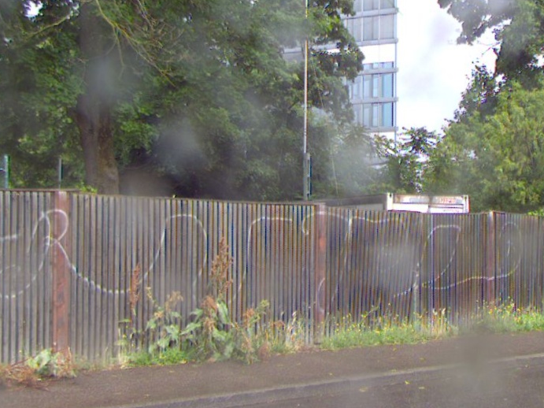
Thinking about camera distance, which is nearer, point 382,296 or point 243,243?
point 243,243

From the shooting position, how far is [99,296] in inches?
382

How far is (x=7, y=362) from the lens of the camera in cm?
892

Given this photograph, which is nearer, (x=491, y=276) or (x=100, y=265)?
(x=100, y=265)

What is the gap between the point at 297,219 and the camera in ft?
37.6

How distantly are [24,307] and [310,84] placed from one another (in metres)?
22.5

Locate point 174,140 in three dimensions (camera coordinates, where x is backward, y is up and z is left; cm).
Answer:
(-3017, 233, 376)

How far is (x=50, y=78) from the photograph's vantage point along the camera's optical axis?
17.0 metres

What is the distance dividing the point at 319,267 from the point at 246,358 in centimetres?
230

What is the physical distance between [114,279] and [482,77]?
1710 cm

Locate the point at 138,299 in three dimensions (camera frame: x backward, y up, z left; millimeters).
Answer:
(-9973, -1187, 1710)

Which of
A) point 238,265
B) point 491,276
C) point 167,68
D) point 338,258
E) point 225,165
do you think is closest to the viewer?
point 238,265

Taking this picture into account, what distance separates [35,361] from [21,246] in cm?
141

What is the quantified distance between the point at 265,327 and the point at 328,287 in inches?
49.8

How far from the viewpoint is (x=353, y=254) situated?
1207 centimetres

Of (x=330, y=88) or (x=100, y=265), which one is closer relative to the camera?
(x=100, y=265)

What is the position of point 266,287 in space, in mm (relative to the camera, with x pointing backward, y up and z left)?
(-11099, -1153, 77)

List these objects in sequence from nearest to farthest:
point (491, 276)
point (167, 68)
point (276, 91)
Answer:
point (491, 276)
point (167, 68)
point (276, 91)

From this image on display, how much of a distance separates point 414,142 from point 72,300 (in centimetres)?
2657

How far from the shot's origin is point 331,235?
11.8 m

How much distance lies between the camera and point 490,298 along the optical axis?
13.9 metres

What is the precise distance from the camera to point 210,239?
1065 centimetres

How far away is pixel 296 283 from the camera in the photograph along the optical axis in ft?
37.5
